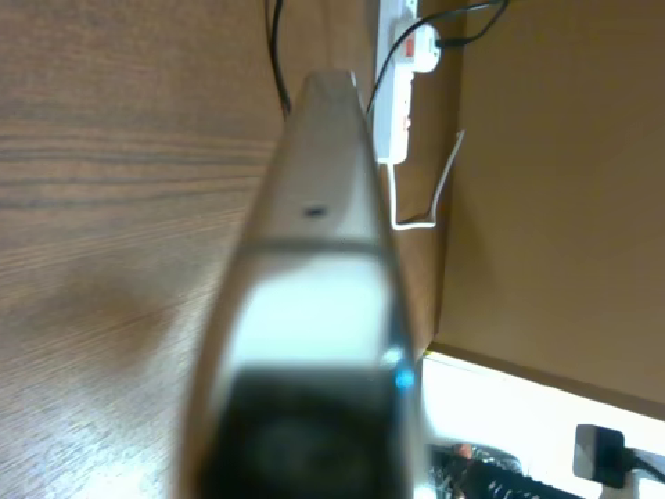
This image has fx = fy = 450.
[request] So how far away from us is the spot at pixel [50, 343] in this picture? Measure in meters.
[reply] ~0.218 m
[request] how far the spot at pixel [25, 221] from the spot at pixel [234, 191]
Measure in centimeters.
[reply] ~14.2 cm
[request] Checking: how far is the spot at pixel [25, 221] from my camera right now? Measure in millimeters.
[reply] ~200 mm
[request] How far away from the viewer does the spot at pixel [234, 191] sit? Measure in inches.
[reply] ~12.7 in
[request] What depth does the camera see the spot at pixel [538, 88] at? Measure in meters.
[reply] ~0.790 m
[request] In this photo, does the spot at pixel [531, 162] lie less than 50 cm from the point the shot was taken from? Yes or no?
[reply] no
